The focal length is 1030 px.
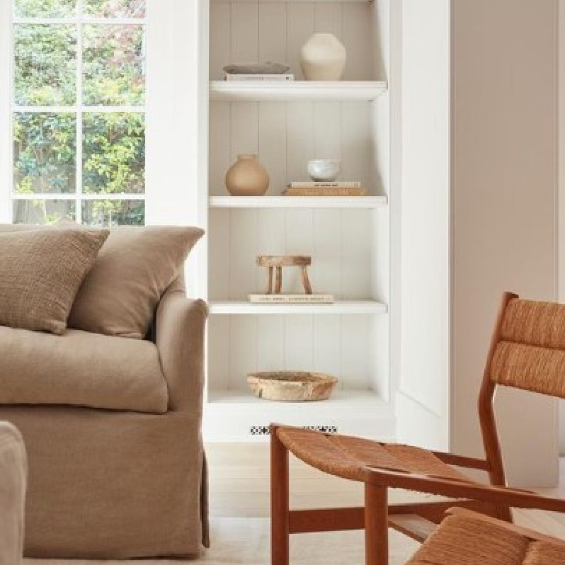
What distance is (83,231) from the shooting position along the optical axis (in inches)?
123

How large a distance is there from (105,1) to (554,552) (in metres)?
3.83

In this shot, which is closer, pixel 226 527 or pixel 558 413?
pixel 226 527

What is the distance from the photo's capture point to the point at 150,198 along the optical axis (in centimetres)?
467

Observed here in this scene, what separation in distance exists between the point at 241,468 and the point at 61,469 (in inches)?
48.1

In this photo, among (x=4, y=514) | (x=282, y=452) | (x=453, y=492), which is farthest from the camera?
(x=282, y=452)

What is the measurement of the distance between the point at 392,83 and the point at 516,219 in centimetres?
111

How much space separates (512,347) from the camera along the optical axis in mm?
2223

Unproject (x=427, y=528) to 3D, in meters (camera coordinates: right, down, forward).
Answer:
(0.33, 0.55, 2.32)

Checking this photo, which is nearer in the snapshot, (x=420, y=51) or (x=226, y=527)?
(x=226, y=527)

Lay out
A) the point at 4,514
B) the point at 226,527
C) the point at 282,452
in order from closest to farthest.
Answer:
the point at 4,514 → the point at 282,452 → the point at 226,527

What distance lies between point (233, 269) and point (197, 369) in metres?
2.06

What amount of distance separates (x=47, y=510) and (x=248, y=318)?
2.15 m

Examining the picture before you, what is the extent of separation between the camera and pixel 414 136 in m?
3.84

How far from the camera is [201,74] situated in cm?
427

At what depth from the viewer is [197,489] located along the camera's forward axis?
2.64 m

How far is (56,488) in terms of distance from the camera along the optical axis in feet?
8.57

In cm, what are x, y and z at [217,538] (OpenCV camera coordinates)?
(-17, 69, 281)

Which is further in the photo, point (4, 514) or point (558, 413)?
point (558, 413)

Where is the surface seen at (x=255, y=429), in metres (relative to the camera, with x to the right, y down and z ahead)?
(-0.11, 0.61, 4.28)

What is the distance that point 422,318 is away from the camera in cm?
371

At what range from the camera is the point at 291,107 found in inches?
184

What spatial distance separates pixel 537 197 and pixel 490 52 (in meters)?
0.50
